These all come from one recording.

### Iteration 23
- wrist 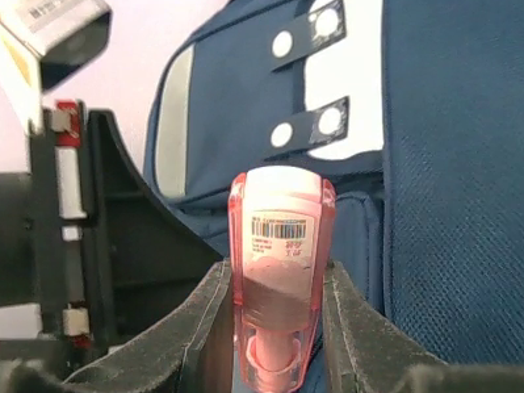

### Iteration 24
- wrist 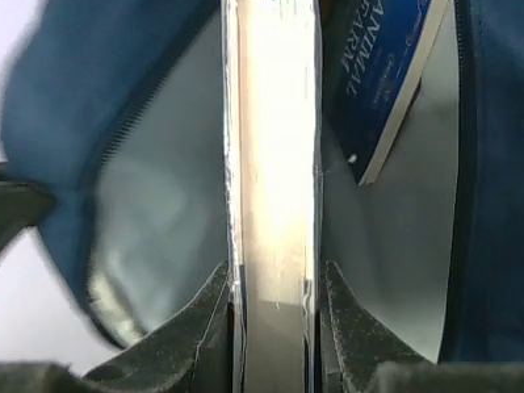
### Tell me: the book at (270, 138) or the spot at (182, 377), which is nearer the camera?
the spot at (182, 377)

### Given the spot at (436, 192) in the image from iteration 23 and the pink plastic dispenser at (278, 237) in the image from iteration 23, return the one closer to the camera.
the pink plastic dispenser at (278, 237) in the image from iteration 23

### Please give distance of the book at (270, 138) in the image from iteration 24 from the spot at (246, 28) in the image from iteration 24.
0.023m

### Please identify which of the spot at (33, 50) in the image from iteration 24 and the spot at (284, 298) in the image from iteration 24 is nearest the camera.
the spot at (284, 298) in the image from iteration 24

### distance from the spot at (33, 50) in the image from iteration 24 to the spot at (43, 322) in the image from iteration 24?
0.602m

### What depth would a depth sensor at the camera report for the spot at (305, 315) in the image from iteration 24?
0.106m

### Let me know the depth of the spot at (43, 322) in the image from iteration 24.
0.711m

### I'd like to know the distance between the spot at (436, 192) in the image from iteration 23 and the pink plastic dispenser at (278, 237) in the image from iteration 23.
0.100m

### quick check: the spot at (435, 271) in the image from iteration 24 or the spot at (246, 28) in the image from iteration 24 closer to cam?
the spot at (246, 28) in the image from iteration 24

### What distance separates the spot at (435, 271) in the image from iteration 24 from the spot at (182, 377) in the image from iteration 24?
0.241m

